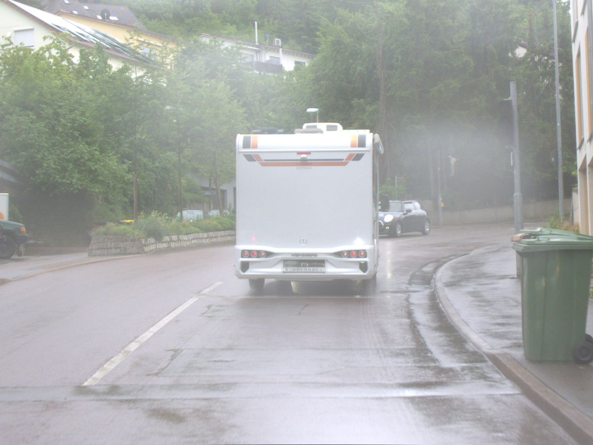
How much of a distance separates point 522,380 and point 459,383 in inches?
20.6

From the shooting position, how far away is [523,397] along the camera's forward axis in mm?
9710

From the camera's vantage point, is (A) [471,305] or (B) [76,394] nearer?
(B) [76,394]

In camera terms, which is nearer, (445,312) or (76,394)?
(76,394)

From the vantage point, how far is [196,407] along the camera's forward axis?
9.46m

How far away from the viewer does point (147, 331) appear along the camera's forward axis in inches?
594

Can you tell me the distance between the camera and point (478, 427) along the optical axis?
8.47 meters

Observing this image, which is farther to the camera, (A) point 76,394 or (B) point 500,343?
(B) point 500,343

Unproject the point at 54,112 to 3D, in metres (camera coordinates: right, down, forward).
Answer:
(-11.21, -5.04, 58.86)

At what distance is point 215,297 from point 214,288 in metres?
2.05

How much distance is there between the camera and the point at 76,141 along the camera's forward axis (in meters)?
55.4

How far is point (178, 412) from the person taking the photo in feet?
30.1

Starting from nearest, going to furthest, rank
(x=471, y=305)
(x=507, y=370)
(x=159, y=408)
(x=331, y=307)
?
(x=159, y=408) < (x=507, y=370) < (x=471, y=305) < (x=331, y=307)

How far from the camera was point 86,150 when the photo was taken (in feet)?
183

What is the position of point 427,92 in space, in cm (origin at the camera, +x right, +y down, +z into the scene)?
(629, -621, 6110)

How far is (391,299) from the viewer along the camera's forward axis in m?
19.6

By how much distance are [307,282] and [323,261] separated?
1.34ft

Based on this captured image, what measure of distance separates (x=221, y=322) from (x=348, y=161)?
4.68m

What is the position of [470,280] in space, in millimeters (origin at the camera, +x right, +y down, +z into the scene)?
(3255, 1069, 23670)

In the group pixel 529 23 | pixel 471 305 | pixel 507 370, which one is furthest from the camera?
pixel 529 23

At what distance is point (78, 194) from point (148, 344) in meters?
45.8

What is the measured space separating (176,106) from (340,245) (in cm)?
1905

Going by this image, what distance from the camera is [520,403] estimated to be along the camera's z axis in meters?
9.69
